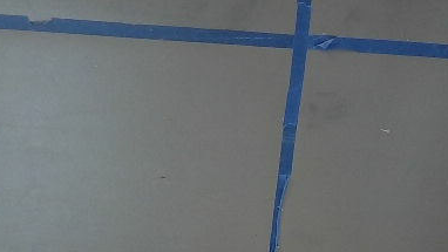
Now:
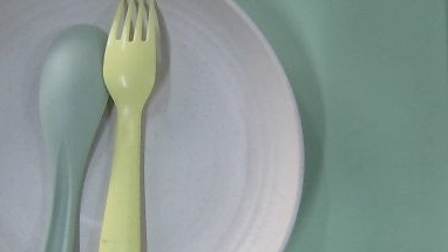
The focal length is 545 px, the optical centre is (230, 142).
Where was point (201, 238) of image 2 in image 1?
out of view
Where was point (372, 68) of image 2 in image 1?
out of view
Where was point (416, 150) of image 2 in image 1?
out of view
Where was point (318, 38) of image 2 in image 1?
out of view
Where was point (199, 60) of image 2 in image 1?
out of view
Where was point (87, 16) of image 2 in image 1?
out of view
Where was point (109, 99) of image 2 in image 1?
out of view
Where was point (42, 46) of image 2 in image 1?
out of view
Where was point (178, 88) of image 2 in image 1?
out of view
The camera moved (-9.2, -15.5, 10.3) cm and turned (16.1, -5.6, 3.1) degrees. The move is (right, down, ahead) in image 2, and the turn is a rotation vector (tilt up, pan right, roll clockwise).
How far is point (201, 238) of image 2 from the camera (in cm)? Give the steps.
Match in image 1: out of view, so can't triangulate
Estimated depth ≈ 28.1 cm
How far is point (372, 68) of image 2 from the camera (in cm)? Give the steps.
Match in image 1: out of view, so can't triangulate
Estimated depth ≈ 27.8 cm
